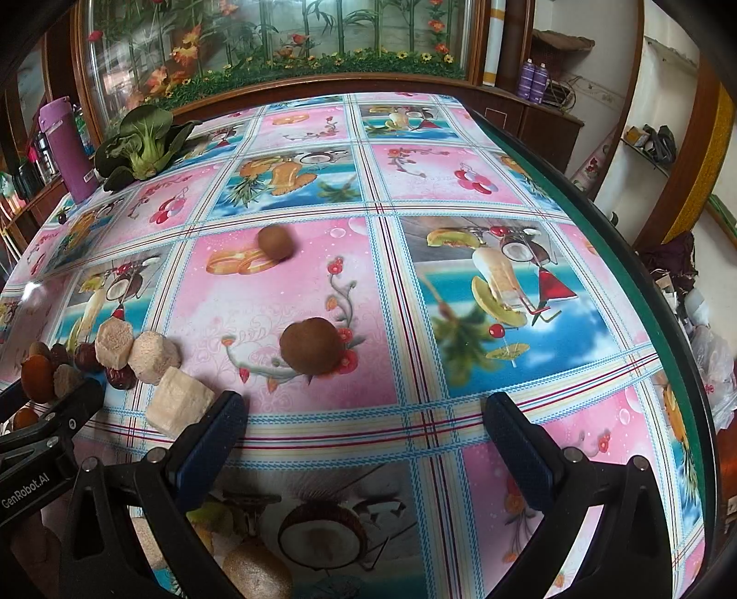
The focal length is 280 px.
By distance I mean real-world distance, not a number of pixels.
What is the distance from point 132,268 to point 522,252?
28.7 centimetres

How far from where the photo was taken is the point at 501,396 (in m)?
0.10

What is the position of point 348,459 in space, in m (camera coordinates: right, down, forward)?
(-0.007, 0.058, 0.100)

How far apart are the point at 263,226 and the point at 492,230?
16.3cm

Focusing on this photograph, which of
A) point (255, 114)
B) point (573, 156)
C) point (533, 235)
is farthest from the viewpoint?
point (573, 156)

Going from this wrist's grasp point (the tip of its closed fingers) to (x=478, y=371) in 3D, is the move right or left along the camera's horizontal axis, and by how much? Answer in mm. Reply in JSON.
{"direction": "right", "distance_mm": 51}

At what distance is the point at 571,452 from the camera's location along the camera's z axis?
0.06 m

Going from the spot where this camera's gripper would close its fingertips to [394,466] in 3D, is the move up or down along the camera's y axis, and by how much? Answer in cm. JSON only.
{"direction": "down", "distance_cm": 2.4}

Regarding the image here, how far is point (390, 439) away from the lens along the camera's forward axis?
0.343 feet

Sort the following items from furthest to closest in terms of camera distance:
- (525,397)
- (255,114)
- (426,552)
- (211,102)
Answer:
(211,102), (255,114), (525,397), (426,552)

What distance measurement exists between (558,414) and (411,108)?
42.9 cm

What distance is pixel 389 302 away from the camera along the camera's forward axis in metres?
0.15

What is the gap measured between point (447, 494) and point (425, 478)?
0.01 meters

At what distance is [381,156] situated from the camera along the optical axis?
0.25 m

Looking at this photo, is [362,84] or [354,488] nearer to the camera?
[354,488]

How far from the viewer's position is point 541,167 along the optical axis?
265 millimetres

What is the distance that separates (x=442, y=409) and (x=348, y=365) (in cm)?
4.6

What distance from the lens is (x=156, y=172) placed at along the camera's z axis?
0.27m

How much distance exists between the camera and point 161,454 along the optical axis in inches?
2.31

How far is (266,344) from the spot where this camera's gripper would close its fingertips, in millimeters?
53

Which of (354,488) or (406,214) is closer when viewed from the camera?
(354,488)

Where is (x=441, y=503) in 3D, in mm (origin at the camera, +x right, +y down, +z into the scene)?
(29, 74, 88)

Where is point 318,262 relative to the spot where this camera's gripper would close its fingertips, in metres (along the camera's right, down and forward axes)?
(-0.028, -0.065, 0.032)

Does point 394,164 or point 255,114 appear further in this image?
point 255,114

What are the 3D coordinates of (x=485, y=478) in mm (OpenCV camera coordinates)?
(49, 67, 93)

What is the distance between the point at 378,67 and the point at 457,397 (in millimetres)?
1287

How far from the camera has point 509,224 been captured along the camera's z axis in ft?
0.63
